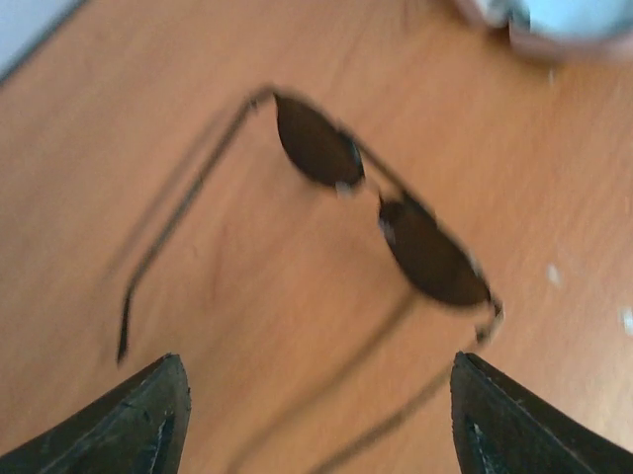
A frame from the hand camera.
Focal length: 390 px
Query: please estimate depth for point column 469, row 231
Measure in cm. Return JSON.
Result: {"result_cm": 20.0}
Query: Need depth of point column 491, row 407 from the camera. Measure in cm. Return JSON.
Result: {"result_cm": 7.5}
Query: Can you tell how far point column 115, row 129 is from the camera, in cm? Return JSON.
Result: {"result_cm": 23.7}
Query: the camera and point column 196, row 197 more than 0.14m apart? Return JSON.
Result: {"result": true}
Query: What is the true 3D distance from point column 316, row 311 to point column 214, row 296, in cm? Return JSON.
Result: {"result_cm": 5.4}
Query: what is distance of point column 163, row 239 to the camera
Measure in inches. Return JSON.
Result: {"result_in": 8.4}
